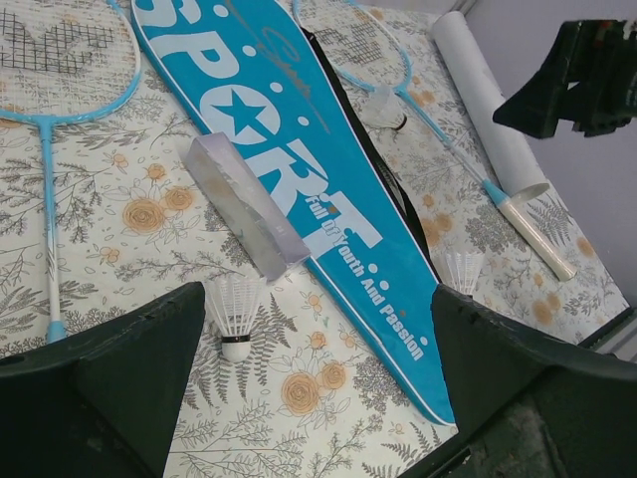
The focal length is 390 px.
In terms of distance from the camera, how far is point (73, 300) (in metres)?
0.335

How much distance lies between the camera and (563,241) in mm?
683

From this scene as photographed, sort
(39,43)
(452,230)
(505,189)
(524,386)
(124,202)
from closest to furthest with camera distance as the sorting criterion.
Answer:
1. (524,386)
2. (124,202)
3. (39,43)
4. (452,230)
5. (505,189)

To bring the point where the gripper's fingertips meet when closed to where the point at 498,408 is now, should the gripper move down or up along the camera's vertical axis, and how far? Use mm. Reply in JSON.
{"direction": "down", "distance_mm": 21}

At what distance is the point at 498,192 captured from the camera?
62.8cm

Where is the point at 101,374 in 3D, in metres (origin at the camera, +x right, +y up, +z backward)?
(-0.046, -0.028, -0.080)

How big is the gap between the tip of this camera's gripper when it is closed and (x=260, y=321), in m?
0.262

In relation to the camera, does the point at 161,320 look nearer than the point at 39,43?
Yes

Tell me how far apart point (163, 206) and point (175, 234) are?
0.034m

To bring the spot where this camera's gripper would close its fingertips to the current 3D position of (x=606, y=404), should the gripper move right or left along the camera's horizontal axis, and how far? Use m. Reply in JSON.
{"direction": "right", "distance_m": 0.045}

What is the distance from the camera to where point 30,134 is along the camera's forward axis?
379 millimetres

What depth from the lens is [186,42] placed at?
49.1 cm

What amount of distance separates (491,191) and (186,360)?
2.008ft

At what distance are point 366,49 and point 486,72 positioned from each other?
22.0 cm

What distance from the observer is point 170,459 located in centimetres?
31.6

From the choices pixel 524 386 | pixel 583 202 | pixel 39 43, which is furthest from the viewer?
pixel 583 202

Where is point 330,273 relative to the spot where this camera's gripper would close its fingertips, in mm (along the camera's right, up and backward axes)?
(14, -15, -286)

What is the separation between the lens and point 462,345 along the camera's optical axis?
11.6cm

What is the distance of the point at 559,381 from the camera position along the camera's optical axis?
69 millimetres

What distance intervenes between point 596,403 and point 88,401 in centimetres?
9.1

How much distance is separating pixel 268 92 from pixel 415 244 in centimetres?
28.2

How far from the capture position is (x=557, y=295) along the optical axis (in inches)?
24.10

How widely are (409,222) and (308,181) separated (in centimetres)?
14.5

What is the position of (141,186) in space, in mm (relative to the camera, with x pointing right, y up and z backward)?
(-186, 59, -404)

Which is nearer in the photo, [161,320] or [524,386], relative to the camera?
[524,386]

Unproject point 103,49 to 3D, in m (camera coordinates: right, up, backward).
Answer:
(-0.257, 0.229, -0.454)

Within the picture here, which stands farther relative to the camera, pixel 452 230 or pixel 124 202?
pixel 452 230
